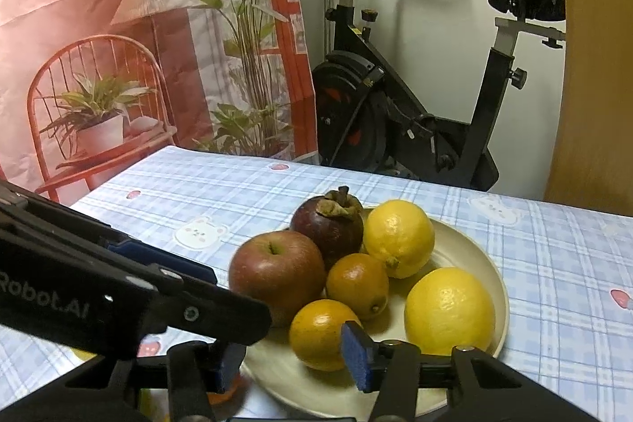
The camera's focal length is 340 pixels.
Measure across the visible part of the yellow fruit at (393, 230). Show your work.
Physical size ≈ 5.2 cm
Edge pixels: (374, 208), (424, 264)
Size in pixels = √((424 - 374)² + (264 - 208)²) = 75 px
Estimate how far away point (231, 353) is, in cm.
11.4
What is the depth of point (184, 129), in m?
0.896
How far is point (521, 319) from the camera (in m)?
0.194
